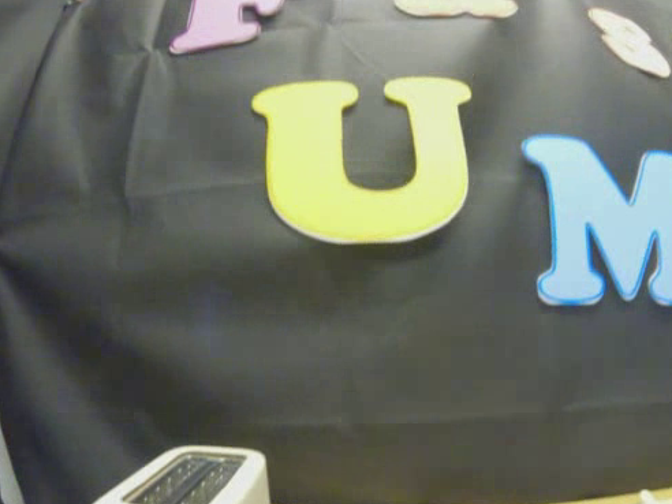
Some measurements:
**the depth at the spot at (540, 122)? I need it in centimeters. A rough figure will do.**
70 centimeters

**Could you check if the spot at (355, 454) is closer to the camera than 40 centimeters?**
no

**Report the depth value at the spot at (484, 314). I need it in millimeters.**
629 millimeters

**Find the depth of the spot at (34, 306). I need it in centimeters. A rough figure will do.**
64 centimeters

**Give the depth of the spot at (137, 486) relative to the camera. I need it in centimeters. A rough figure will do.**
34 centimeters

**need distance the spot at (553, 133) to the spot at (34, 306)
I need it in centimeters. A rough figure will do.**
98 centimeters

